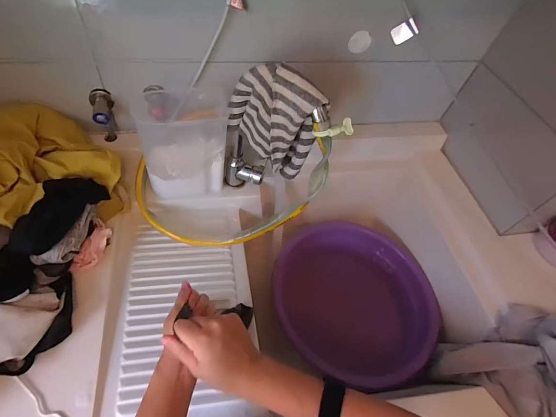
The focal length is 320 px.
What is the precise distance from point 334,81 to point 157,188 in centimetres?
43.5

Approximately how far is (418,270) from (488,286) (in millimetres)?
135

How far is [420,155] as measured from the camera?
77.7 cm

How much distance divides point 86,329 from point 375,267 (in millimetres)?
583

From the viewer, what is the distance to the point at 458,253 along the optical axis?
704mm

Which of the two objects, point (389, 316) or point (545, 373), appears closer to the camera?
point (545, 373)

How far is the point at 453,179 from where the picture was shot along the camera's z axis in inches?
30.85

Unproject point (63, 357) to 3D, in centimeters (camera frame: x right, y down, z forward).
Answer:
(-32.7, 22.5, 47.1)

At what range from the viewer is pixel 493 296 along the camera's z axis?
0.652 metres

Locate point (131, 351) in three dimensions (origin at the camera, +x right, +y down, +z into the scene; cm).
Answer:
(-23.6, 22.6, 50.5)

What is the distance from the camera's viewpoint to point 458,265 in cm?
69.5

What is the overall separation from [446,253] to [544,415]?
0.284 meters

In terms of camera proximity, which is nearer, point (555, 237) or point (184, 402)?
point (184, 402)

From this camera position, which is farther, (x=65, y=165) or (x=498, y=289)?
(x=498, y=289)

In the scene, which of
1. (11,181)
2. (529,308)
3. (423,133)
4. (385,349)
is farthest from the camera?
(423,133)

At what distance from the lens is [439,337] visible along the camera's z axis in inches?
28.20

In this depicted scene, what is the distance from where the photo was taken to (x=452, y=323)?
0.687 m

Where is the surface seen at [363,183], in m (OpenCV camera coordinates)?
(0.221, -0.069, 0.881)

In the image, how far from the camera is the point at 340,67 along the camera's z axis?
2.201 feet

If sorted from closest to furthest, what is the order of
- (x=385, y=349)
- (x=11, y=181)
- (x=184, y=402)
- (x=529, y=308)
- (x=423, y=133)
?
1. (x=184, y=402)
2. (x=11, y=181)
3. (x=529, y=308)
4. (x=385, y=349)
5. (x=423, y=133)

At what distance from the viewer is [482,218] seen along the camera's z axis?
73.7 centimetres

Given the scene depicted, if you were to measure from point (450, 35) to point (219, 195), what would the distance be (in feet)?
2.048

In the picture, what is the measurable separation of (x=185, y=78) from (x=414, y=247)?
0.632 metres
